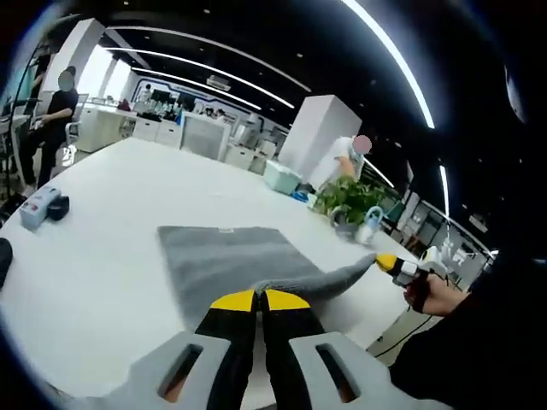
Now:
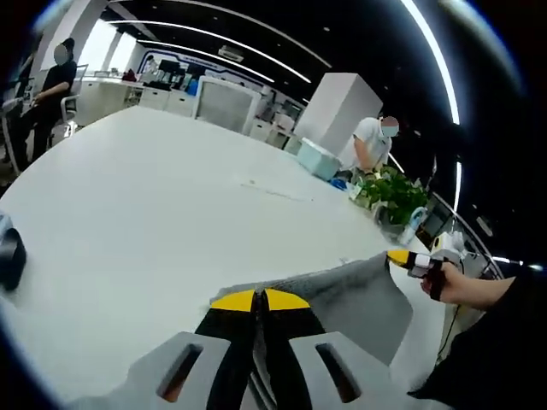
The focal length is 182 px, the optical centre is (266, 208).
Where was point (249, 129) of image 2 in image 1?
[224, 156]
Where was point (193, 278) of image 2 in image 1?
[153, 225]
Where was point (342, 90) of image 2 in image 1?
[320, 111]
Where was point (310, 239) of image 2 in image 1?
[239, 223]
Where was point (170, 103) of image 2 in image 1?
[160, 134]
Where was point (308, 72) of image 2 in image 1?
[290, 97]
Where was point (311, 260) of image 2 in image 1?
[231, 233]
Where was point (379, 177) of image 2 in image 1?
[337, 185]
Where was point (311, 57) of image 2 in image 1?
[291, 83]
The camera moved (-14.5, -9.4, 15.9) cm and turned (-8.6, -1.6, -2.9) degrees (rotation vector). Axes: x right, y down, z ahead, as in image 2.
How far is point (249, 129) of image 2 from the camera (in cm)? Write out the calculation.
Match in image 1: (224, 156)
Lens distortion: too large to triangulate
Depth: about 104.6 cm
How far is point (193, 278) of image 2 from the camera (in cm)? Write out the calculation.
Match in image 1: (153, 225)
Lens distortion: too large to triangulate
Depth: about 16.1 cm
